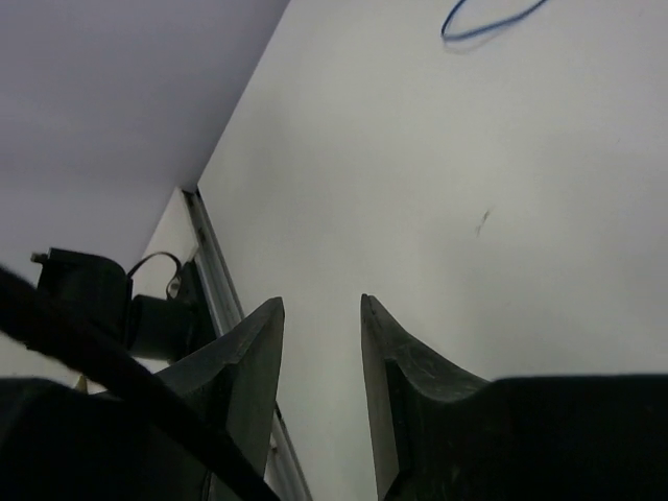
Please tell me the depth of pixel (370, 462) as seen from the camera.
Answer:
8.6 in
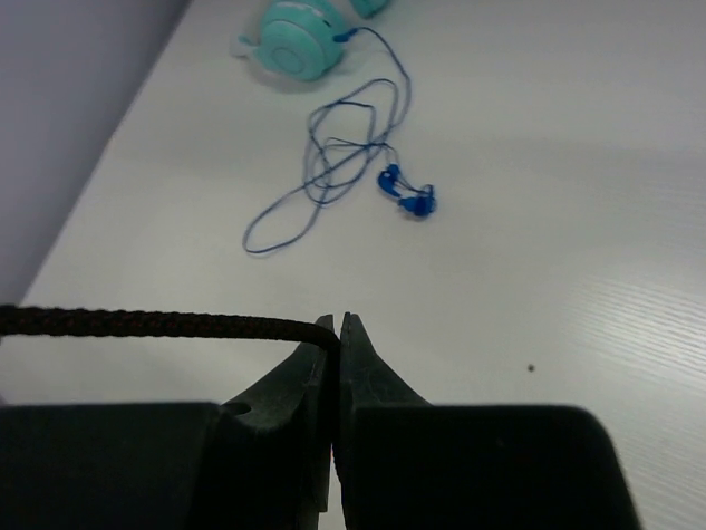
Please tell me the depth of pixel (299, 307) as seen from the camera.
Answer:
14.9 in
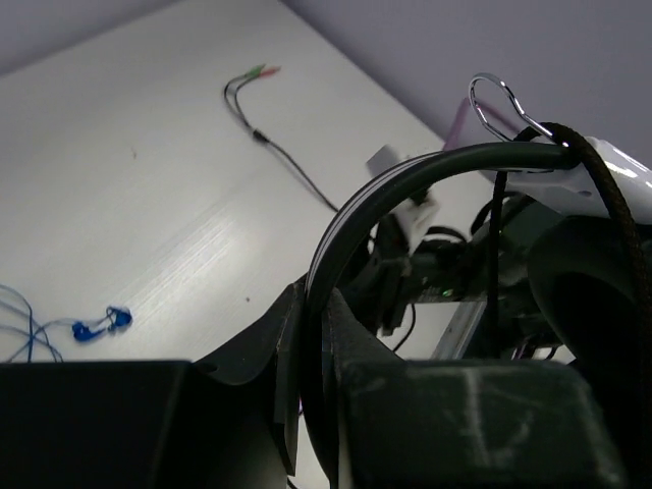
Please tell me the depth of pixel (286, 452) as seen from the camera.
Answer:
3.4 in
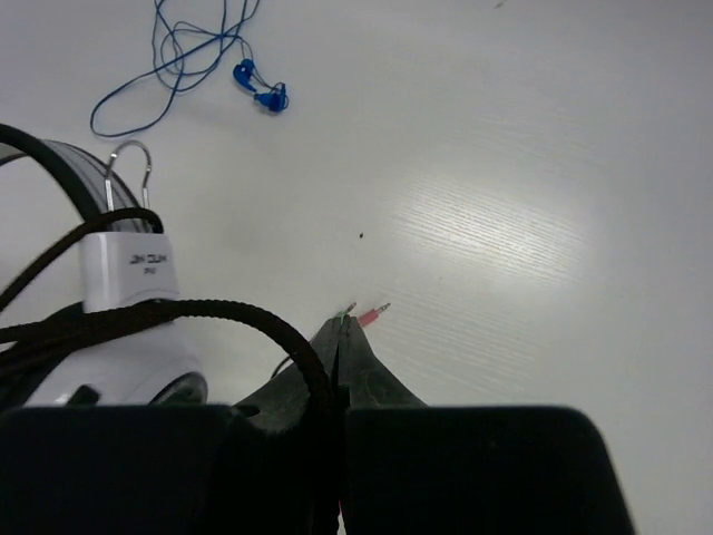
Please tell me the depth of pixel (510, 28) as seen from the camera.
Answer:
16.1 in
